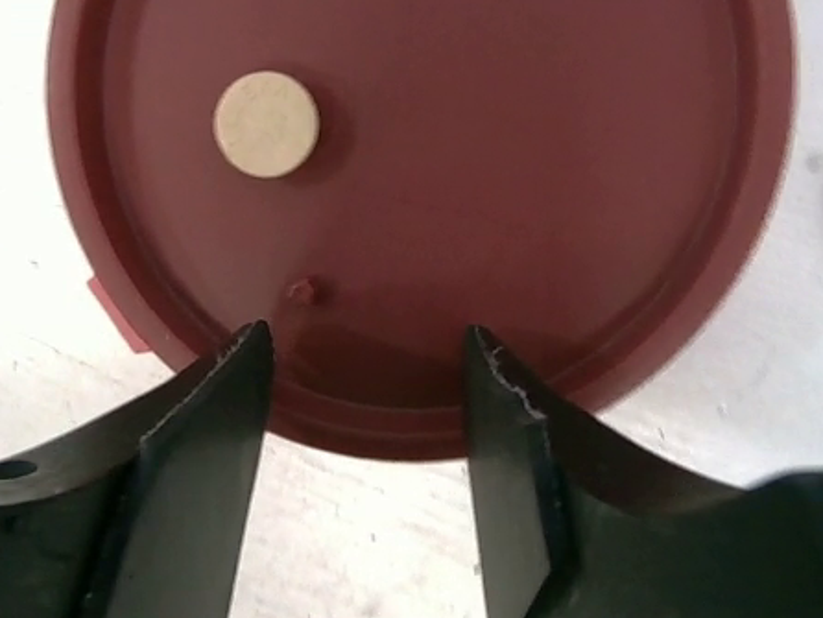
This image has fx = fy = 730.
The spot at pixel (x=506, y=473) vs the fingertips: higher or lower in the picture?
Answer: Lower
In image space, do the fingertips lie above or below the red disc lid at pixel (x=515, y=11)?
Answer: Below
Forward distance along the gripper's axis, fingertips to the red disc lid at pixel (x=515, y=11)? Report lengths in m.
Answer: Around 0.045 m
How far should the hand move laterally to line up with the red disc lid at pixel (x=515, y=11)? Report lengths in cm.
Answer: 2.9 cm to the right
